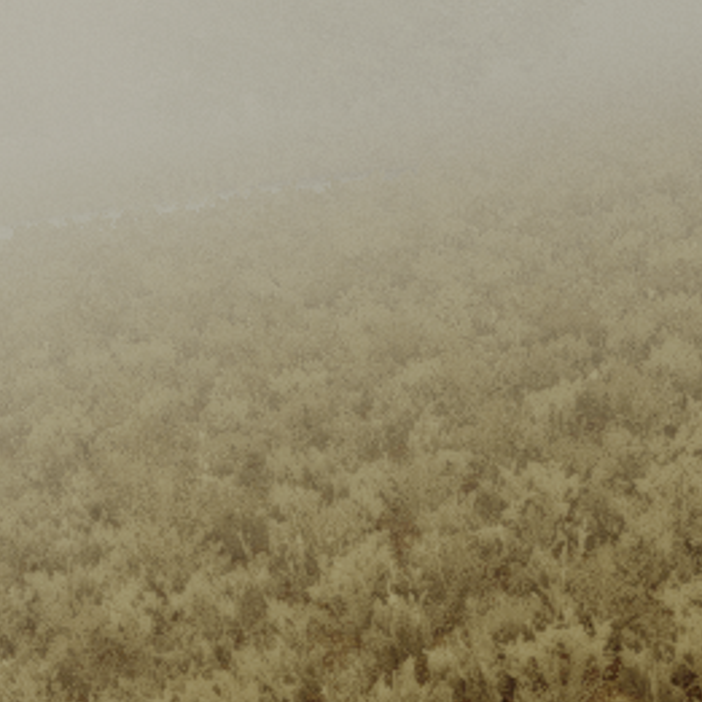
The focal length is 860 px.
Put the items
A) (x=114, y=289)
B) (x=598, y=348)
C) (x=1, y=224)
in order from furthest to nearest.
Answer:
(x=1, y=224), (x=114, y=289), (x=598, y=348)

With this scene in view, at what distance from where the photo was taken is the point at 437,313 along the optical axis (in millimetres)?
10702

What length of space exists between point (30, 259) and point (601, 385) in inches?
531

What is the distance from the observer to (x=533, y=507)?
6099 millimetres

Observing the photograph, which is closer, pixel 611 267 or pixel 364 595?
pixel 364 595

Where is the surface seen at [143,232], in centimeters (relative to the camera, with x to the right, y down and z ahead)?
(-484, -271, 1981)

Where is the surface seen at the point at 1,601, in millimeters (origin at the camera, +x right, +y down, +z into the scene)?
(-2380, 1704, 5654)

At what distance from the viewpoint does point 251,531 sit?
6640 mm

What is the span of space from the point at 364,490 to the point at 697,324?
417 cm

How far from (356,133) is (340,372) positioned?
24.2 meters

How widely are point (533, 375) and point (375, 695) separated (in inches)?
174

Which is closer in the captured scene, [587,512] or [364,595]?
[364,595]

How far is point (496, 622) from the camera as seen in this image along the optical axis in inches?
193

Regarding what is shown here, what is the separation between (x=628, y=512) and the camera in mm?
6029

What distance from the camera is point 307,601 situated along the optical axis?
592 cm

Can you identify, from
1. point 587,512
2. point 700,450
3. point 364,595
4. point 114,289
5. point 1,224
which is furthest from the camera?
point 1,224

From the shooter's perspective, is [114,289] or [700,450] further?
[114,289]

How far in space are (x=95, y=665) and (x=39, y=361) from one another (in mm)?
6545

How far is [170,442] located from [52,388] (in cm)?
222

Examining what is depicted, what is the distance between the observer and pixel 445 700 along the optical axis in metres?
4.52

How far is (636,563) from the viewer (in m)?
5.43

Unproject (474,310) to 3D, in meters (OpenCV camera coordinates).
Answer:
(1.51, -0.48, 10.80)
